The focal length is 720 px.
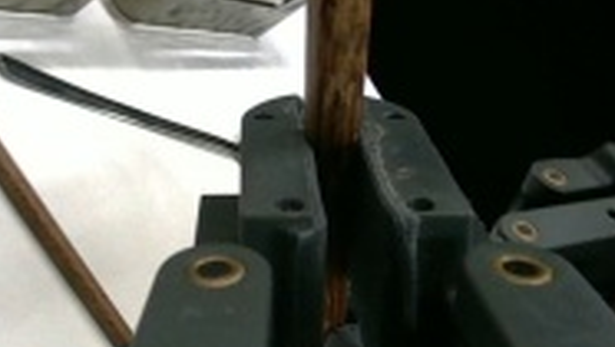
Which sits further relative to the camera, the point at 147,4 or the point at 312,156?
the point at 147,4

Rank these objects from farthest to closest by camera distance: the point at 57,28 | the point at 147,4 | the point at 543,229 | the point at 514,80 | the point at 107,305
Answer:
the point at 514,80
the point at 147,4
the point at 57,28
the point at 107,305
the point at 543,229

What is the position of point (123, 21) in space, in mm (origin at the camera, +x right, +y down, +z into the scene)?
(-85, -70, 321)

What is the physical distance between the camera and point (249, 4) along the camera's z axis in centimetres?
38.0

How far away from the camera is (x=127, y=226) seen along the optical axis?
0.255m

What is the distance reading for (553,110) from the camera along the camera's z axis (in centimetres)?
116.1

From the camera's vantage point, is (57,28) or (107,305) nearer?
(107,305)

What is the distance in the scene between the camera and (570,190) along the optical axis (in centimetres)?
15.7

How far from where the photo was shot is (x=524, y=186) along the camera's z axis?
0.162 metres

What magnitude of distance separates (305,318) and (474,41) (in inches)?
45.41

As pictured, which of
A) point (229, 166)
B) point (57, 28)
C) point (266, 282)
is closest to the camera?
point (266, 282)

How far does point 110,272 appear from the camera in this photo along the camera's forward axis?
9.33 inches

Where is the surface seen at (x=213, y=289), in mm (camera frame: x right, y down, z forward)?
(-9, 11, 67)

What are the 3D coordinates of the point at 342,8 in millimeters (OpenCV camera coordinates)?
(4, -19, 83)

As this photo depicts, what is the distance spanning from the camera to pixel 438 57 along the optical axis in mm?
1200

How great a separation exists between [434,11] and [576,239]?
109.0cm

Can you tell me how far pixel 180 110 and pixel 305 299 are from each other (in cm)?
25.8

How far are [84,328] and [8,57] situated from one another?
9.8 cm

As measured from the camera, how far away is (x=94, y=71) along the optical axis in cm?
28.5

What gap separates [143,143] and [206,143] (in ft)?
0.153

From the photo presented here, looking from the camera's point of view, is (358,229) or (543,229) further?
(543,229)

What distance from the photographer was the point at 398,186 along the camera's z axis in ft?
0.274

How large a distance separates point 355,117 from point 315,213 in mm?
20
